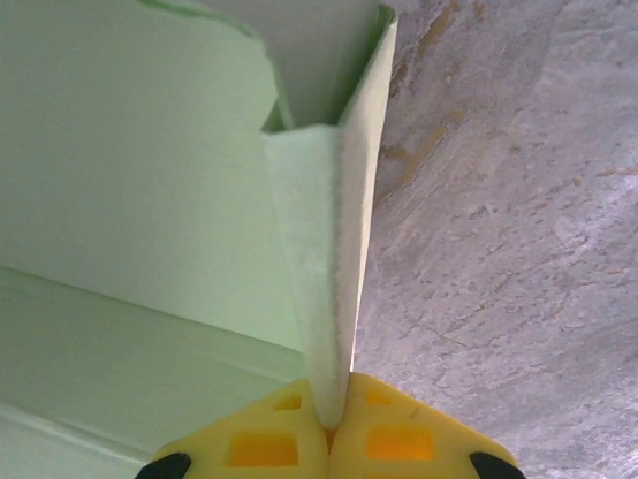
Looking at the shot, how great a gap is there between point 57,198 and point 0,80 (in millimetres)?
37

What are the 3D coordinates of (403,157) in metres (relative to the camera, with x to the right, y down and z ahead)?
(0.021, -0.021, 0.112)

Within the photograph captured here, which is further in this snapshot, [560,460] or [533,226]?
[560,460]

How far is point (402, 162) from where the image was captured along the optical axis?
0.113 meters

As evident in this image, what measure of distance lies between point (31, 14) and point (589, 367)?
0.597 ft

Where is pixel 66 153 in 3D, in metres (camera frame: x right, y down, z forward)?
(-0.075, -0.026, 0.134)

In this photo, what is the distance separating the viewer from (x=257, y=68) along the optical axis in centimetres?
9.9

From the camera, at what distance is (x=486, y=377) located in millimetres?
151

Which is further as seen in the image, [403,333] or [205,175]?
[403,333]

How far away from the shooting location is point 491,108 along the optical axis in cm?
9.7

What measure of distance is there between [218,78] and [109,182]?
0.170 feet

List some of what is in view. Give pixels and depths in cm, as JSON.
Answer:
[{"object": "paper box", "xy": [128, 188], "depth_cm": 13.3}]

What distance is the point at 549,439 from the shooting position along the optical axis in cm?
16.0

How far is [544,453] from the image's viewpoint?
0.166 m

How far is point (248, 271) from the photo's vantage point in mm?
131

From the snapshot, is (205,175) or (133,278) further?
(133,278)

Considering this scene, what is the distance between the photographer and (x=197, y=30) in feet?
0.334
